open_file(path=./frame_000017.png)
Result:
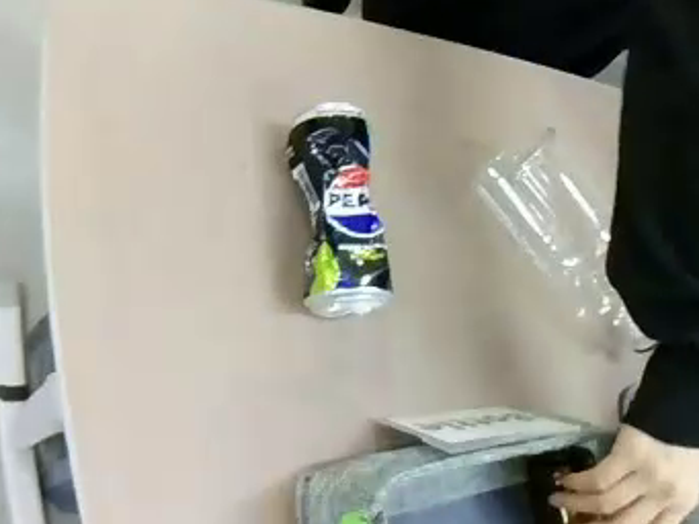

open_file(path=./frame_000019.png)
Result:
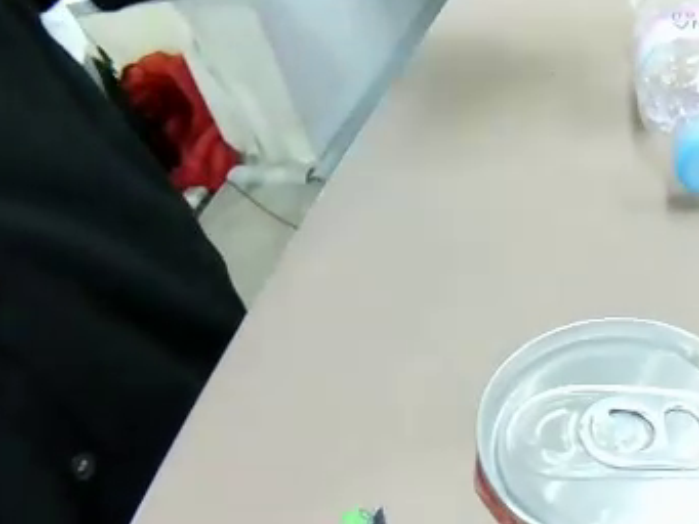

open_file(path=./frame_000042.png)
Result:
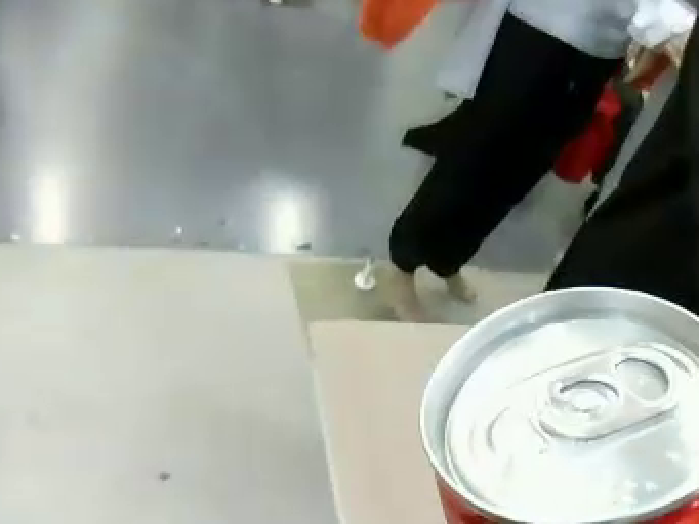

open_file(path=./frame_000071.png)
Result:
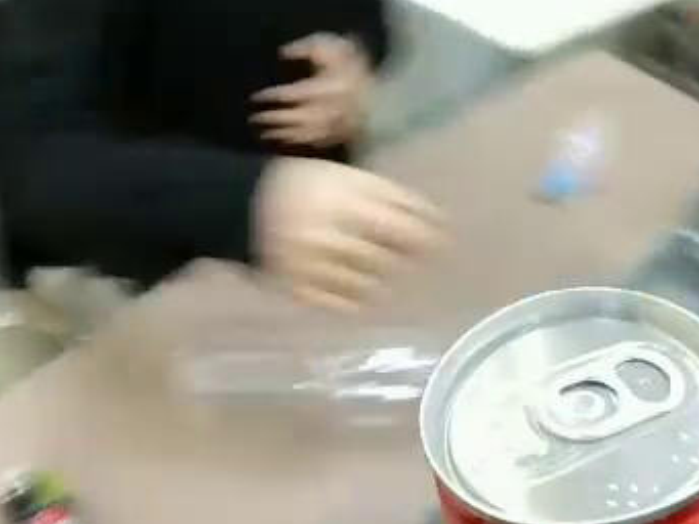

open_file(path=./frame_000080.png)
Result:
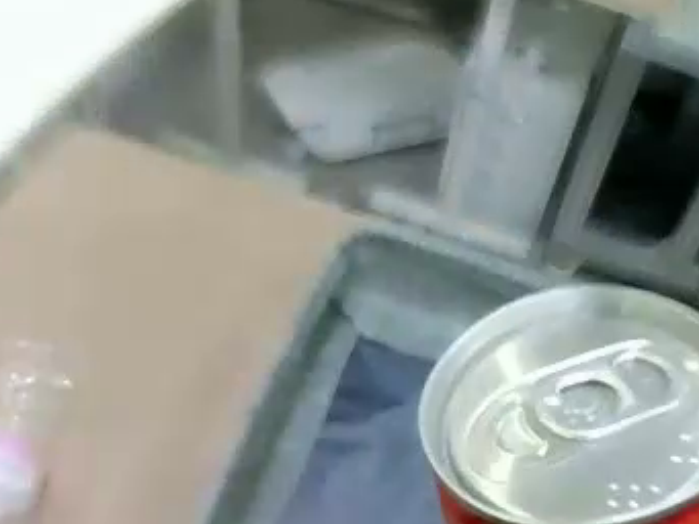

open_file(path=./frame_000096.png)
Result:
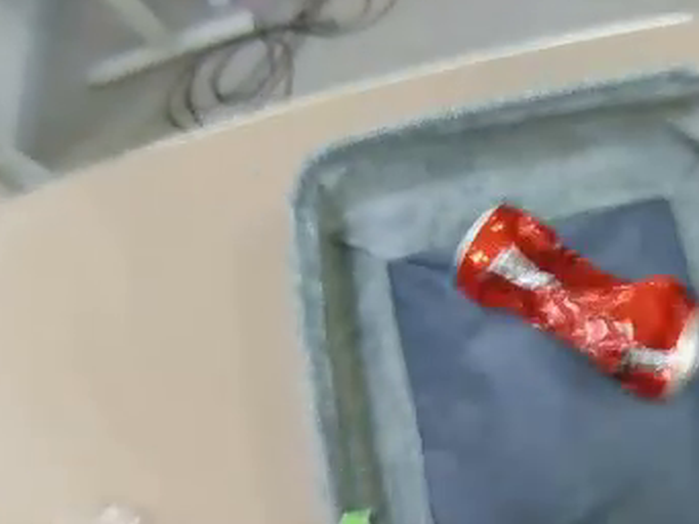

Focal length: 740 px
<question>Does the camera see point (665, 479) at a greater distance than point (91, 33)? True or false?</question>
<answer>False.</answer>
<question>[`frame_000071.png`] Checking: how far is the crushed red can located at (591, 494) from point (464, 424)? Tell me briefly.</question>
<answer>My estimate is 25mm.</answer>
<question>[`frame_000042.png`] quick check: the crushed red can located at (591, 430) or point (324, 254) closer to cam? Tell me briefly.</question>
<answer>The closer one is the crushed red can located at (591, 430).</answer>
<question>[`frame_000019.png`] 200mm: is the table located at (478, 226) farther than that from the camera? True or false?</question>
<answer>True.</answer>
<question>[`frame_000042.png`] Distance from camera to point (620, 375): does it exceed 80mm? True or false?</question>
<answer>True.</answer>
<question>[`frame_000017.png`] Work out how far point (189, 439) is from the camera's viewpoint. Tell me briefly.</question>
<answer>Maybe 417mm.</answer>
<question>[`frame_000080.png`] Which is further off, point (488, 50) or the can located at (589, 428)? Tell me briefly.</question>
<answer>Point (488, 50), it's more distant.</answer>
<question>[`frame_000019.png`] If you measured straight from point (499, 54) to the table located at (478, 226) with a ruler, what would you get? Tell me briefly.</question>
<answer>Approximately 153mm.</answer>
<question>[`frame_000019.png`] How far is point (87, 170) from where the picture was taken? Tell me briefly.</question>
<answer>It's 338mm away.</answer>
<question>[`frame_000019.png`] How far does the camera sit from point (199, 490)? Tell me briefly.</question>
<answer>It's roughly 281mm from the lens.</answer>
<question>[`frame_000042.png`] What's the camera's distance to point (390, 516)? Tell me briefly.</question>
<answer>Roughly 565mm from the viewpoint.</answer>
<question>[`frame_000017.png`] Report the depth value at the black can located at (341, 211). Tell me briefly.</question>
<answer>Looks like 466mm.</answer>
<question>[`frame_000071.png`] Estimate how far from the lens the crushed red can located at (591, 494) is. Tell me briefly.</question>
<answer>Depth: 99mm.</answer>
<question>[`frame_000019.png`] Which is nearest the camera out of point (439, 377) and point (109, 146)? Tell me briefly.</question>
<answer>Pretty sure it's point (439, 377).</answer>
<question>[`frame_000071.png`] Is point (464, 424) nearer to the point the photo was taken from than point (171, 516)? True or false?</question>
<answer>True.</answer>
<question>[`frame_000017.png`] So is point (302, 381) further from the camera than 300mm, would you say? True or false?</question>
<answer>True.</answer>
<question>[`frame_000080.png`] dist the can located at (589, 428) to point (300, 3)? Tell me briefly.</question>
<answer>Roughly 2602mm in a straight line.</answer>
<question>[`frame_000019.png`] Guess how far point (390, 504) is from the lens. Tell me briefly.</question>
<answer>Somewhere near 252mm.</answer>
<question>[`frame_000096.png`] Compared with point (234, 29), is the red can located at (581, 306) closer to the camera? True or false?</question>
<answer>True.</answer>
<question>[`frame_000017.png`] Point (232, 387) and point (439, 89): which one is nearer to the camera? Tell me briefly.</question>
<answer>Looks like point (232, 387).</answer>
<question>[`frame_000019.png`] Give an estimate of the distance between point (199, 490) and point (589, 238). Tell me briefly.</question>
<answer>Around 194mm.</answer>
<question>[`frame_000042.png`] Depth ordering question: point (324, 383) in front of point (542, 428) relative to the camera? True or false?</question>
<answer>False.</answer>
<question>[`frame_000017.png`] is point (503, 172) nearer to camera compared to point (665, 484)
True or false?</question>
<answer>False.</answer>
